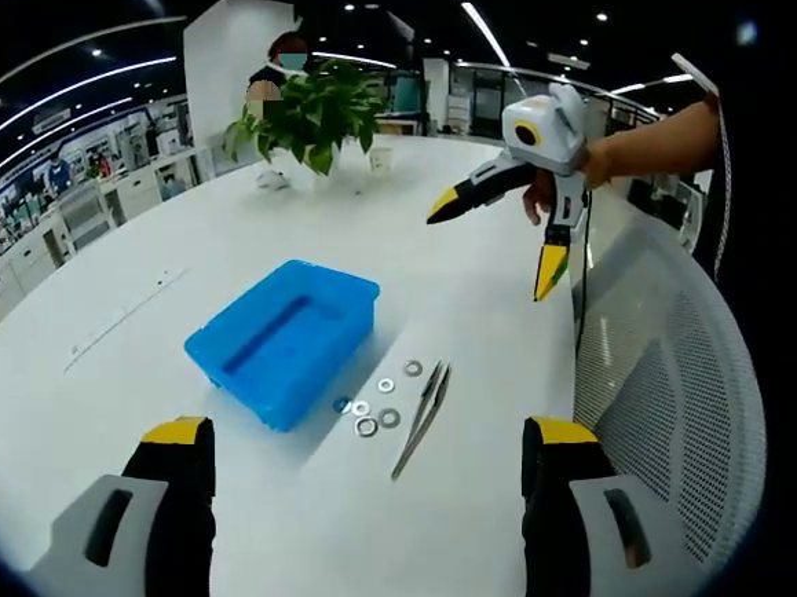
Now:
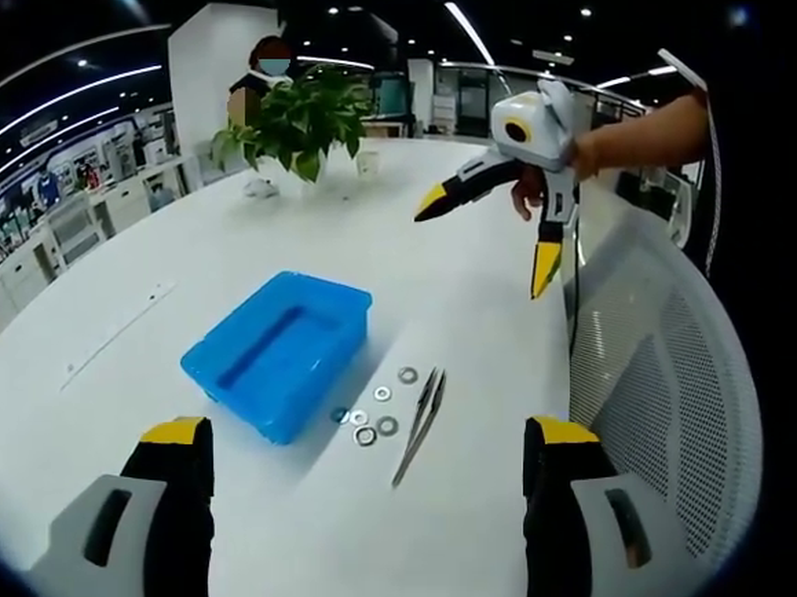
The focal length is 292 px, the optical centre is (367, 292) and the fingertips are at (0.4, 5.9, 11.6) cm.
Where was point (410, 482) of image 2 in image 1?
[410, 475]
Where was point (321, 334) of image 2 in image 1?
[327, 324]
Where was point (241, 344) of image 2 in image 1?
[246, 331]
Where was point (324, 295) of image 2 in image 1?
[331, 284]
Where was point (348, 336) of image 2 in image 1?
[354, 326]
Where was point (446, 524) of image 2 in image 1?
[446, 521]
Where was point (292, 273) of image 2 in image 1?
[301, 261]
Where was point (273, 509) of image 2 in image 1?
[271, 498]
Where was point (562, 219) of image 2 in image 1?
[570, 223]
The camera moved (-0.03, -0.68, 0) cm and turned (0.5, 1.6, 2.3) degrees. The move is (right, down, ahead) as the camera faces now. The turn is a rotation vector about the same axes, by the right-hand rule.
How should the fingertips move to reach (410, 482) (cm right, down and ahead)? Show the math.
Match in image 1: (410, 475)
Lens distortion: too large to triangulate
Depth by eye ~ 18.7 cm
Right of the camera ~ 3.3 cm
Down from the camera ~ 14.6 cm
From the fingertips = (right, down, depth) - fingertips = (3.3, 14.6, 18.7) - (0.4, 5.9, 11.6) = (2.9, 8.7, 7.1) cm
Between the fingers? no
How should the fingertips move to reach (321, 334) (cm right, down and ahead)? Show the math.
Match in image 1: (327, 324)
Lens distortion: small
Corrected for the turn = (327, 324) rotated by (-0.5, -1.6, -2.3) degrees = (320, 328)
Parallax in y = 328 - 334 = -6 px, too small to triangulate
Depth by eye ~ 31.9 cm
Right of the camera ~ -5.1 cm
Down from the camera ~ 4.8 cm
From the fingertips = (right, down, depth) - fingertips = (-5.1, 4.8, 31.9) - (0.4, 5.9, 11.6) = (-5.5, -1.1, 20.3) cm
Between the fingers? no
